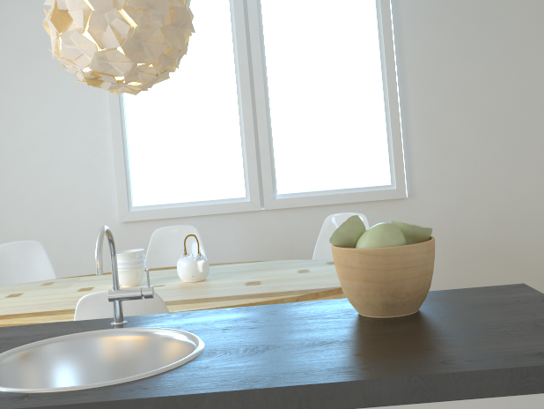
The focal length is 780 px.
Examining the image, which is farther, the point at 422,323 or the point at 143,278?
the point at 143,278

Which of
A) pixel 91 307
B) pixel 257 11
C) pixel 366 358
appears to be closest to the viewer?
pixel 366 358

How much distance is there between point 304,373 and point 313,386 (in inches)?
2.2

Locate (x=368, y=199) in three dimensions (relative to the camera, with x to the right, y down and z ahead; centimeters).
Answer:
(63, -3, 508)

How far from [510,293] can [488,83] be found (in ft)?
12.1

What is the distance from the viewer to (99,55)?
10.1 feet

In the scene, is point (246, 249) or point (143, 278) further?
point (246, 249)

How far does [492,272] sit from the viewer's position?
5171 millimetres

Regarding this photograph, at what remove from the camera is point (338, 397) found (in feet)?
3.78

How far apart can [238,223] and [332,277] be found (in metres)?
1.86

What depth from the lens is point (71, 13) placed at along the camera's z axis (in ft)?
10.1

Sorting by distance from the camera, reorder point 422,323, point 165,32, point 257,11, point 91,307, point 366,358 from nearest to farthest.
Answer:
point 366,358
point 422,323
point 91,307
point 165,32
point 257,11

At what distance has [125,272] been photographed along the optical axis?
3502 millimetres

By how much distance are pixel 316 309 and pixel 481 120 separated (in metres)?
3.76

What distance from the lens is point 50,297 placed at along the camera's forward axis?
344 cm

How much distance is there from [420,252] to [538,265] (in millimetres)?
3970

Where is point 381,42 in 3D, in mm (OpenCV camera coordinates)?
(715, -1053, 5029)

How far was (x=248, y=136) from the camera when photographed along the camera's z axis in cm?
505

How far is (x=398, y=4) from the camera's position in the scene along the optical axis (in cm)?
504

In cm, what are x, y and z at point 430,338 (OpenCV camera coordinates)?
(27, 23, 135)

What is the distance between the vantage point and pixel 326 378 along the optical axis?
1.17 m

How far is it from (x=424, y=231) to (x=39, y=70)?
408 cm

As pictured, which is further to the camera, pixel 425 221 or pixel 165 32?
pixel 425 221
